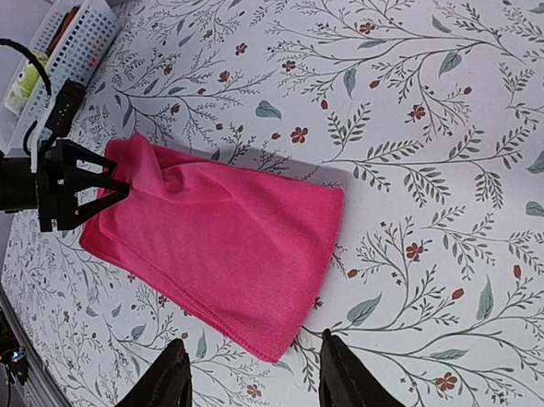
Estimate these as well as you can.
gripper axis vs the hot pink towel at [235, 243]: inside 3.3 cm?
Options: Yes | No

No

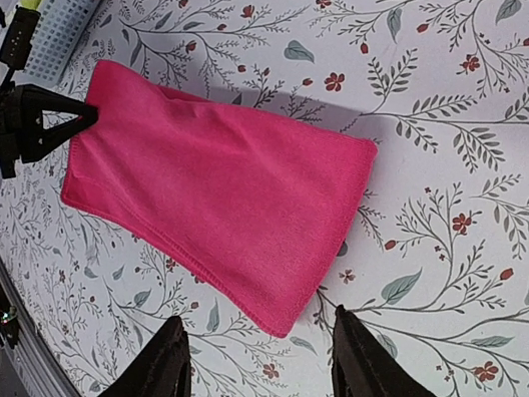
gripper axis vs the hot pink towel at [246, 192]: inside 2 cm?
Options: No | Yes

No

